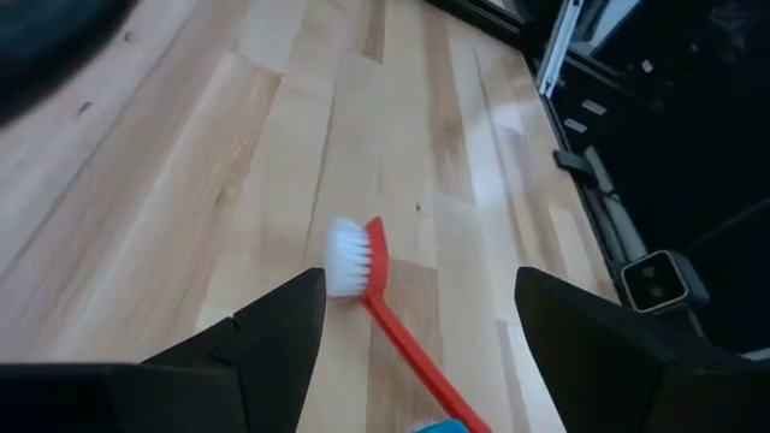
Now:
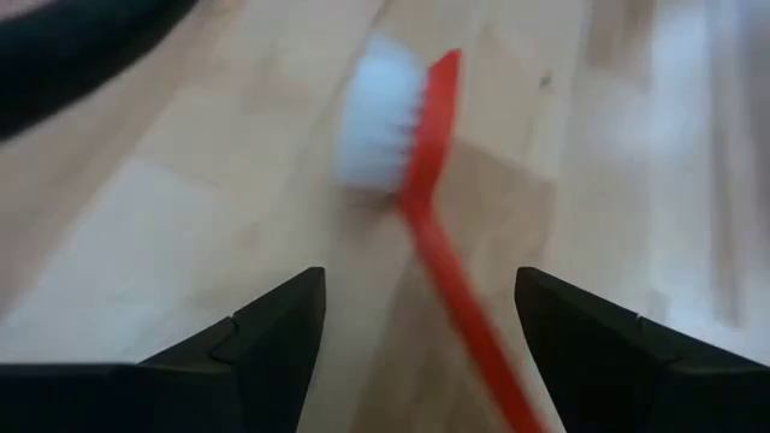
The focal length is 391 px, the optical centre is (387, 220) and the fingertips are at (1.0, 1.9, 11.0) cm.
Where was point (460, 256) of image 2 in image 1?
[397, 321]
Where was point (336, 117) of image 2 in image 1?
[311, 251]
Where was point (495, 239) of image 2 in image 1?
[412, 308]
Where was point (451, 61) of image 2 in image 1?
[378, 224]
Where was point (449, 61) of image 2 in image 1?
[377, 224]
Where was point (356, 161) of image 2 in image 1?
[337, 284]
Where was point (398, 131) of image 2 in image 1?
[359, 266]
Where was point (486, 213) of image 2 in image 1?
[404, 295]
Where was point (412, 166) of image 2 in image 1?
[370, 282]
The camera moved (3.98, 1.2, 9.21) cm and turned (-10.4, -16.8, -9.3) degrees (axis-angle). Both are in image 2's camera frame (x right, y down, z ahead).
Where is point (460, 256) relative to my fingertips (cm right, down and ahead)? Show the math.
Match in image 1: (397, 321)
Lens distortion: small
With the camera's turn undone = (397, 321) rotated by (10.4, 16.8, 9.3) degrees = (502, 260)
Shift in x = 502 - 460 = 42 px
Pixels from centre = 502 - 387 = 115 px
Depth = (focal length * move right - pixels from centre * move ahead) / shift = (391 * 3.98 - 115 * 9.21) / 42 = (1556.18 - 1059.15) / 42 = 497.03 / 42 = 11.8 cm
Right of the camera = (x - centre x) * depth / focal length = (460 - 387) * 11.8 / 391 = 2.2 cm
Down from the camera = (y - centre y) * depth / focal length = (256 - 220) * 11.8 / 391 = 1.1 cm
Offset = (right, down, depth) - fingertips = (2.2, 1.1, 11.8) - (1.0, 1.9, 11.0) = (1.2, -0.8, 0.8) cm
Is that point where the fingertips would close? maybe
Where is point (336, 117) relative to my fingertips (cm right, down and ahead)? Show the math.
Match in image 1: (311, 251)
Lens distortion: small
With the camera's turn undone = (311, 251) rotated by (10.4, 16.8, 9.3) degrees = (428, 176)
Shift in x = 428 - 336 = 92 px
Pixels from centre = 428 - 387 = 41 px
Depth = (focal length * move right - pixels from centre * move ahead) / shift = (391 * 3.98 - 41 * 9.21) / 92 = (1556.18 - 377.61) / 92 = 1178.57 / 92 = 12.8 cm
Right of the camera = (x - centre x) * depth / focal length = (336 - 387) * 12.8 / 391 = -1.7 cm
Down from the camera = (y - centre y) * depth / focal length = (117 - 220) * 12.8 / 391 = -3.4 cm
Offset = (right, down, depth) - fingertips = (-1.7, -3.4, 12.8) - (1.0, 1.9, 11.0) = (-2.7, -5.3, 1.8) cm
Is that point where the fingertips would close? no
